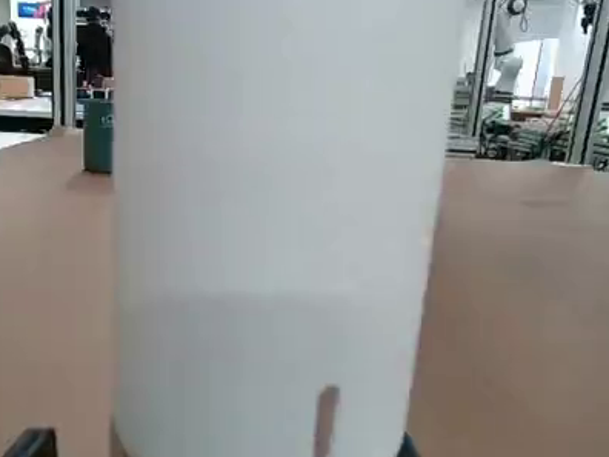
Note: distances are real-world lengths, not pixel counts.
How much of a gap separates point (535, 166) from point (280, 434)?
1.361 meters

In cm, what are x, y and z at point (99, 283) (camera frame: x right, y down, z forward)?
(-13.9, 3.8, 39.4)

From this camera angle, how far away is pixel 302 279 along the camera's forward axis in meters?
0.094

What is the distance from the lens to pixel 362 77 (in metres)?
0.088

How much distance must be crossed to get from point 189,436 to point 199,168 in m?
0.047

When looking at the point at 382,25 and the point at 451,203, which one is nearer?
the point at 382,25

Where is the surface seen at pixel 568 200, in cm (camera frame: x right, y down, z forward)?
(38.1, -3.9, 90.2)

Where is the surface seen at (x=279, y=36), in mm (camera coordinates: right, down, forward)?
(-4, -27, 85)

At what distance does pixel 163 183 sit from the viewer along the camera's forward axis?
0.307 feet

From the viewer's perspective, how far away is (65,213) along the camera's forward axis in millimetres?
575

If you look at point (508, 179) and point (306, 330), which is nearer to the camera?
point (306, 330)

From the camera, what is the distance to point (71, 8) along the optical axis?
1.240 meters

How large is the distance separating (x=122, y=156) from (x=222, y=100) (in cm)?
2.2

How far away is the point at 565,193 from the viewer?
0.987 m

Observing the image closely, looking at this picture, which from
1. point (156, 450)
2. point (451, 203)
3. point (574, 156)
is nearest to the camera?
point (156, 450)

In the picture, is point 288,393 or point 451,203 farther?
point 451,203

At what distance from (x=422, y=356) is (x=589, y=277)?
0.829ft

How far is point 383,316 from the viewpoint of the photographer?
0.334ft

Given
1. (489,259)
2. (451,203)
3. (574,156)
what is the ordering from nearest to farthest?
(489,259), (451,203), (574,156)

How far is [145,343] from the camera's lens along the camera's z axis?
0.334 feet

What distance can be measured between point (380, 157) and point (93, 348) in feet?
0.818

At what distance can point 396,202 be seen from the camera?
3.81 inches

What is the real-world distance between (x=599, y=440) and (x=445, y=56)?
231 mm
